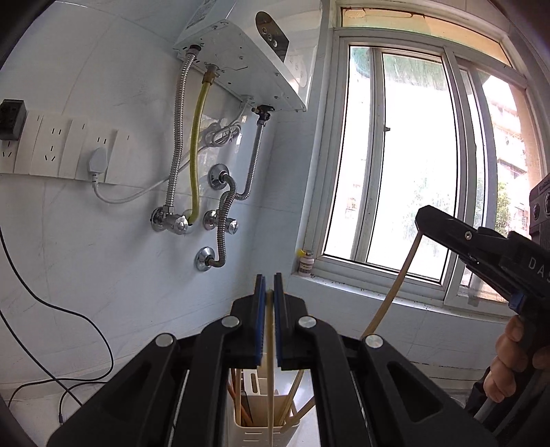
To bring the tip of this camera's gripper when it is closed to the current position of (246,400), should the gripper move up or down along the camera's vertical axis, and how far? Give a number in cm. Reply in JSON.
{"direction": "down", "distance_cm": 17.6}

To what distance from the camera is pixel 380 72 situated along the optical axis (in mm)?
564

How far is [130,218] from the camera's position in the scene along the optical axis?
31.0cm

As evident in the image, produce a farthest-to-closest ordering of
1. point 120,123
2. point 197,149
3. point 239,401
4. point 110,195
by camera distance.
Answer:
point 197,149 > point 110,195 > point 120,123 > point 239,401

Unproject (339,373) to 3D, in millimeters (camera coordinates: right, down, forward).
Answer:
(20, 43, 50)

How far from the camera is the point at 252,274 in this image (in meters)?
0.685

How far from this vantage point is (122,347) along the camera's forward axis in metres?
0.308

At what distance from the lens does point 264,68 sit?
30.7 cm

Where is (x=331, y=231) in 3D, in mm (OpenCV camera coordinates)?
(196, 3, 670)

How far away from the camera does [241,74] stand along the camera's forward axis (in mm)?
334

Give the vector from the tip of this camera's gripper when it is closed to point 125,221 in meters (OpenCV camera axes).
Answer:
(-0.253, -0.052, 0.172)

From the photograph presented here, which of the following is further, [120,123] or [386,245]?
[386,245]

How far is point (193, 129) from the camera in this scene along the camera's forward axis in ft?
1.094

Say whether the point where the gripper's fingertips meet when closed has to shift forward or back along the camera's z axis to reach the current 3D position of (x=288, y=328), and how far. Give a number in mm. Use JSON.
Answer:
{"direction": "back", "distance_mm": 53}

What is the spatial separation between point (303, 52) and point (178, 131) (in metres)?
0.341

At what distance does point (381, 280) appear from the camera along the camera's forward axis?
56.0cm

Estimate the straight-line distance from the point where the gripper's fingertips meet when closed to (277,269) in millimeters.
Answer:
521

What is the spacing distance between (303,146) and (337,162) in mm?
113

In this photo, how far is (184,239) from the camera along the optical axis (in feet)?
1.419

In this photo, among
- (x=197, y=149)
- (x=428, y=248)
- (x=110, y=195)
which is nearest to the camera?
(x=110, y=195)

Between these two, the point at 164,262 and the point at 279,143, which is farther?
the point at 279,143

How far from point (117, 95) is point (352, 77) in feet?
2.577

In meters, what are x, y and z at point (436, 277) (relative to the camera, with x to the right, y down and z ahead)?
(0.531, 0.150, 0.518)

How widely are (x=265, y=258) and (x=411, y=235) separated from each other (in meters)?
0.480

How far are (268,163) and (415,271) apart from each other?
59.2cm

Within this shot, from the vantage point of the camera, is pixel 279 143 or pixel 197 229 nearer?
pixel 197 229

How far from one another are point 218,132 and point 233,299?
0.495 m
